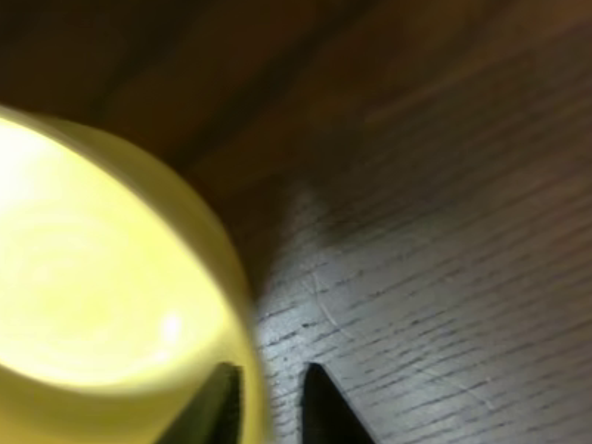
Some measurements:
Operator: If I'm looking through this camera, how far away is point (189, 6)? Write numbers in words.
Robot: Four inches.
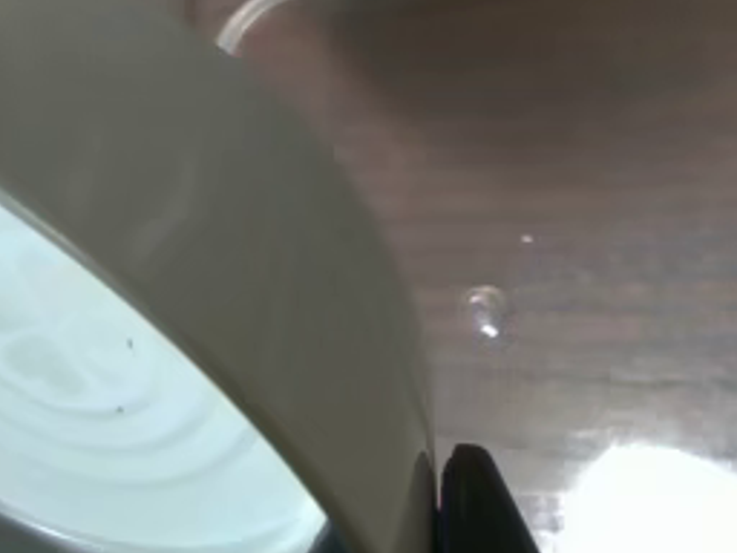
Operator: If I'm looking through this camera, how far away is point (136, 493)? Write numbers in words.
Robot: Six inches.
